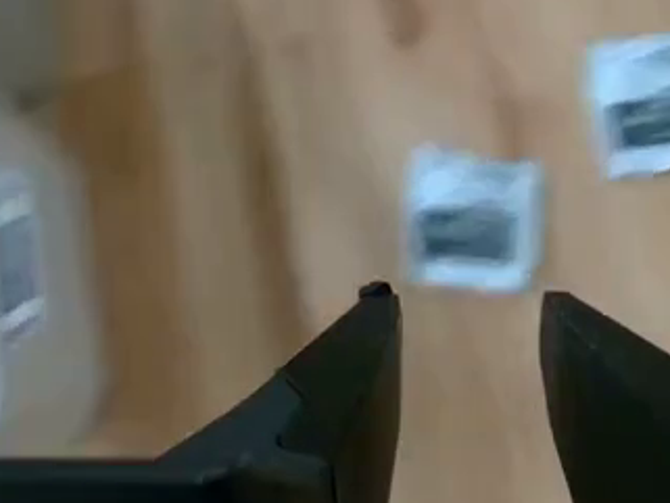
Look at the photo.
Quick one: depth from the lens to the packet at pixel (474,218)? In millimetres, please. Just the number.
256
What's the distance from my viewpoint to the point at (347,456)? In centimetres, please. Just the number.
6.2
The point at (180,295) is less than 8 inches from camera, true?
No.
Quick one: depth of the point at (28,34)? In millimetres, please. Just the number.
286
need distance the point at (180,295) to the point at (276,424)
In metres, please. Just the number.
0.216
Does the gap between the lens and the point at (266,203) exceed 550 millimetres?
No.
